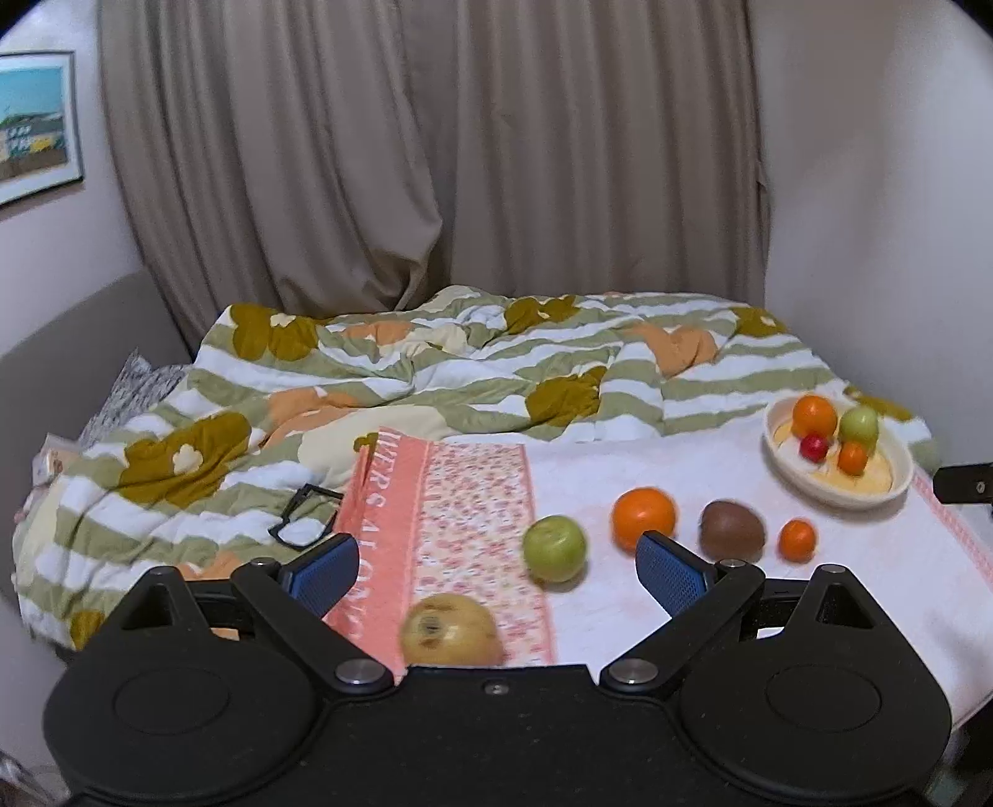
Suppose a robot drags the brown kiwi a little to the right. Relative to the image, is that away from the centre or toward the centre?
away from the centre
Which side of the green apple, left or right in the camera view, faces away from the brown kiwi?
left
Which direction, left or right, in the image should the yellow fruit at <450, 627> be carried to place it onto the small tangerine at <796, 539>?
right
